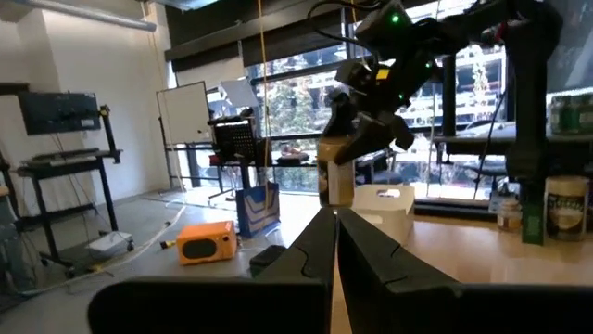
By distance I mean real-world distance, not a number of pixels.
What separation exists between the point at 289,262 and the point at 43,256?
359.3cm

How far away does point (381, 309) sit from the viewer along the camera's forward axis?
6.0 centimetres

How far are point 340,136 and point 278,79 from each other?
12.562 feet

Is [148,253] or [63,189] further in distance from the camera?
[63,189]

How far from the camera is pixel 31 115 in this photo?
7.604 feet

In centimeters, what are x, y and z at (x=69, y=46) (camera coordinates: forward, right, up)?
(421.6, -326.1, 175.4)

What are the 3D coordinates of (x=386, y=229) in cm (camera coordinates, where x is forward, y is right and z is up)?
(57.9, 16.9, -11.5)

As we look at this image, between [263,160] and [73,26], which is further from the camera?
[73,26]

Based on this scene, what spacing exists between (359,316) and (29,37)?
229.55 inches

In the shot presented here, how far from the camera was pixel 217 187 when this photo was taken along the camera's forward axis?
4.84 m

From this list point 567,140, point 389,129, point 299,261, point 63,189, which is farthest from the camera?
point 63,189

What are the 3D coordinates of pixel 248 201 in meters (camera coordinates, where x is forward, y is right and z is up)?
(3.077, -0.516, -0.322)

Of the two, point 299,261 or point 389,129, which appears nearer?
point 299,261

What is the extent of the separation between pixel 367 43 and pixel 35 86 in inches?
217.04

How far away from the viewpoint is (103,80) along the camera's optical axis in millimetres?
4526

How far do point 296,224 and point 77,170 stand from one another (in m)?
2.15

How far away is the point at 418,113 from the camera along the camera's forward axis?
3.06m

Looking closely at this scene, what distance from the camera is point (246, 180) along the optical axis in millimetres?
3313

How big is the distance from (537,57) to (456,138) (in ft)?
1.86

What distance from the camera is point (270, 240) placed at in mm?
2939

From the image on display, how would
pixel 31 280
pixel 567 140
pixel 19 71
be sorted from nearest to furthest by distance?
1. pixel 567 140
2. pixel 31 280
3. pixel 19 71

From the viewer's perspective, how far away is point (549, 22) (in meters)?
0.53

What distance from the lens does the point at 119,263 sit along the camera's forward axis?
269.8 cm
